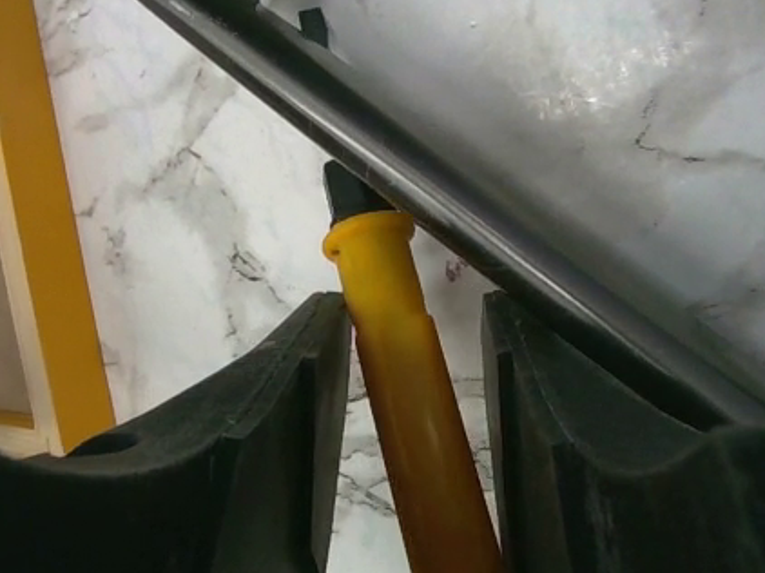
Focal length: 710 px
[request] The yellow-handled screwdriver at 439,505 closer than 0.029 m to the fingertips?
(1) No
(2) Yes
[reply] 1
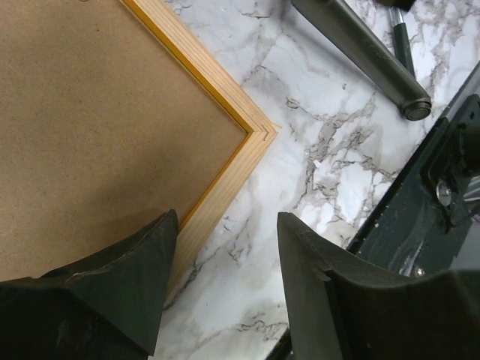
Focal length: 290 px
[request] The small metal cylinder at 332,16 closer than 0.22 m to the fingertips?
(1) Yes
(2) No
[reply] 1
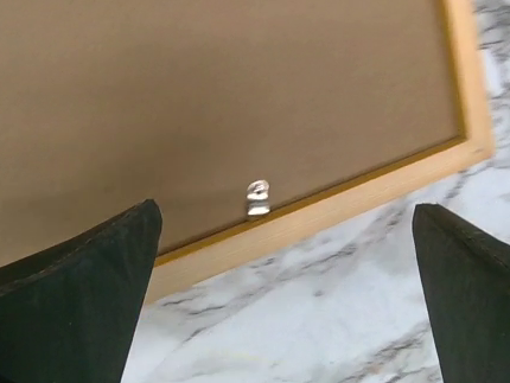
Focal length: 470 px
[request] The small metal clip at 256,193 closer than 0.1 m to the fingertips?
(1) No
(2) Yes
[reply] 2
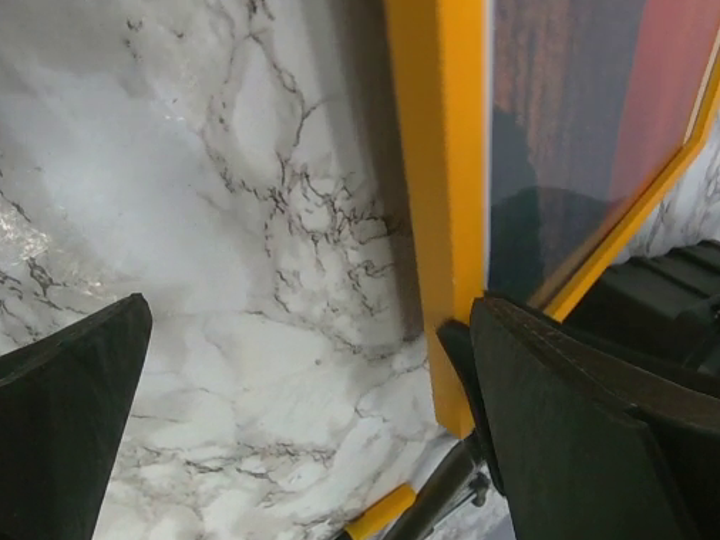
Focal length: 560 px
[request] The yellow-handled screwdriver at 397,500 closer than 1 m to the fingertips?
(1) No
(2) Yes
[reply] 2
